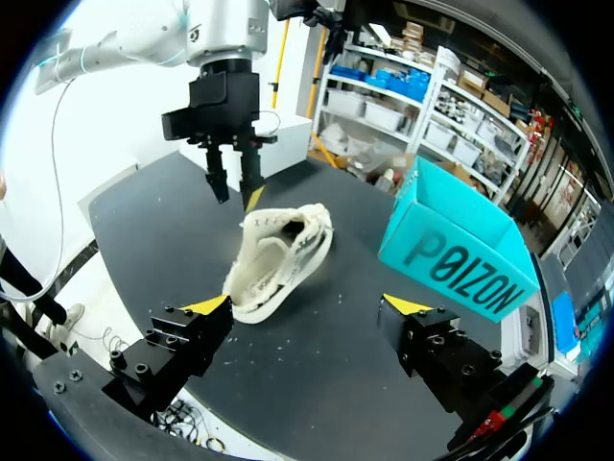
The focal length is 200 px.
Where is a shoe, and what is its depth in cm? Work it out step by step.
Position in the image: (278, 237)
Edge pixels: (240, 250), (311, 272)
Apparent size = √((311 - 240)² + (272 - 250)²) = 74 px
True size ≈ 11.4 cm
Depth = focal length · true size / apparent size = 200 · 11.4 / 74 = 30.8 cm
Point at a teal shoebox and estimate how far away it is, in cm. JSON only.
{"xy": [451, 240], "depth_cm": 28.7}
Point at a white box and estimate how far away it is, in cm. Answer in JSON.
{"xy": [348, 103], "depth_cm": 190.5}
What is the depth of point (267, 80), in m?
1.533
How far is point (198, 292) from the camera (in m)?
0.285
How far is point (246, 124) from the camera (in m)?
0.197
